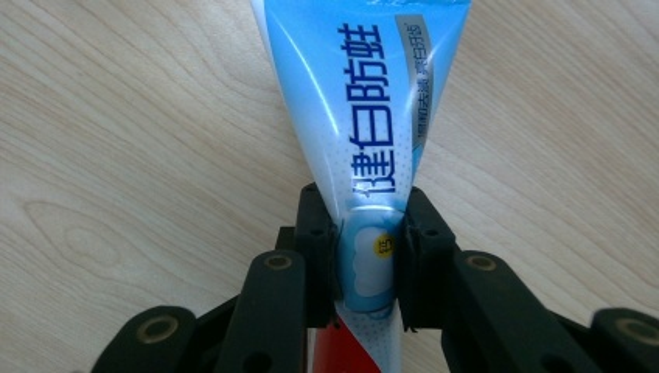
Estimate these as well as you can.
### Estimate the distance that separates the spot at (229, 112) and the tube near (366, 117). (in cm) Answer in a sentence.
The estimated distance from the tube near (366, 117) to the spot at (229, 112) is 8.4 centimeters.

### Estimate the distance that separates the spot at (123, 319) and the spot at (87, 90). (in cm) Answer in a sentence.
The estimated distance from the spot at (87, 90) to the spot at (123, 319) is 9.9 centimeters.

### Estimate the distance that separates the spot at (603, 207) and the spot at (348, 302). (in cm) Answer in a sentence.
The estimated distance from the spot at (348, 302) to the spot at (603, 207) is 14.1 centimeters.

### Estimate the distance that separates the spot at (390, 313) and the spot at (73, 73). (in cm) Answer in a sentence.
The estimated distance from the spot at (73, 73) to the spot at (390, 313) is 15.2 centimeters.

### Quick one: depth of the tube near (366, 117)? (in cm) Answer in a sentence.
Looking through the camera, the tube near (366, 117) is about 7.6 centimeters away.

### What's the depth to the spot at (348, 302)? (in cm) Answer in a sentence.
The distance between the lens and the spot at (348, 302) is 8.8 centimeters.

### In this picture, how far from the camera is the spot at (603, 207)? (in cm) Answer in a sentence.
From the viewpoint of this photo, the spot at (603, 207) is 15.6 centimeters away.

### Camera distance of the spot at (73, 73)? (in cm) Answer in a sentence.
The spot at (73, 73) sits 13.7 centimeters from the camera.

